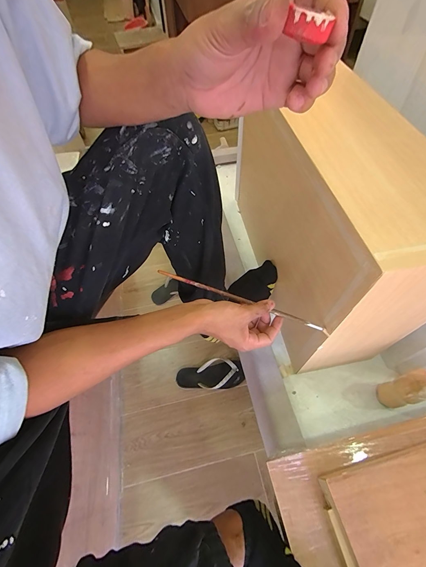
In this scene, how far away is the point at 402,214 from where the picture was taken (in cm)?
32.3

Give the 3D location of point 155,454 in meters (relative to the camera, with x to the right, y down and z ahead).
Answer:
(-0.179, 0.532, 0.841)

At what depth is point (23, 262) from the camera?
25.7cm

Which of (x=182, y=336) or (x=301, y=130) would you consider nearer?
(x=182, y=336)

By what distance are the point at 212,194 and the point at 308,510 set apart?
51.8cm

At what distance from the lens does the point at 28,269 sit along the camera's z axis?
262 millimetres

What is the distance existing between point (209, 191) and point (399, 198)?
0.271 metres

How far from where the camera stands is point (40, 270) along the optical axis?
0.926 ft

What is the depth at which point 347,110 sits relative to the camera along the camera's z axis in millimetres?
453

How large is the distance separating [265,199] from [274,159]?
109 mm

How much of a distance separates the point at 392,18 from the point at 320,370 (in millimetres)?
687

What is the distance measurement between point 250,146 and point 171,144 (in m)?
0.351

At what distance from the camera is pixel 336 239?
1.159 ft

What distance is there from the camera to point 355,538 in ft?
1.180

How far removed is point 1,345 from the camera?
246 mm

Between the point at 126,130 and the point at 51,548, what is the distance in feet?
1.523

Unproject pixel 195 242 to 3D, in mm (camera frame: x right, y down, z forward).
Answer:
(-32, -74, 490)

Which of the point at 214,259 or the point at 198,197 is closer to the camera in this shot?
the point at 198,197

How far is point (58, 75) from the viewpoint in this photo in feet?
0.989

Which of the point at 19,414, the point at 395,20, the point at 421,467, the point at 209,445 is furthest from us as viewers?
the point at 209,445

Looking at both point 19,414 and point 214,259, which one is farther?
point 214,259

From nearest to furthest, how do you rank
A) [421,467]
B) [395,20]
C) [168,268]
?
[421,467], [395,20], [168,268]

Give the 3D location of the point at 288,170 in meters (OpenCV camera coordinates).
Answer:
(0.130, -0.193, 0.464)
